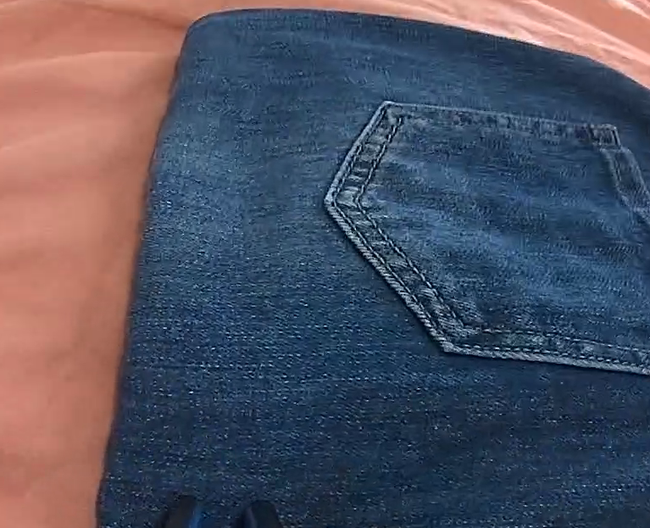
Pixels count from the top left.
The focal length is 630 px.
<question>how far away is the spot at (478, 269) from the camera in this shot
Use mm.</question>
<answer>184 millimeters.</answer>
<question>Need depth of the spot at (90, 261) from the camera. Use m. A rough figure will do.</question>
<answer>0.18 meters.</answer>
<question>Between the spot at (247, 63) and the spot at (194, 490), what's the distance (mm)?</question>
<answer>176 millimeters.</answer>
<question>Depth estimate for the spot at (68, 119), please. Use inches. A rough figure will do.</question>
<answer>9 inches.</answer>
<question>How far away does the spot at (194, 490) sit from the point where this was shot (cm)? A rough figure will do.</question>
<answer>13 centimeters.</answer>
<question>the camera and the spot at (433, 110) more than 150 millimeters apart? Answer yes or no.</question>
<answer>Yes.</answer>
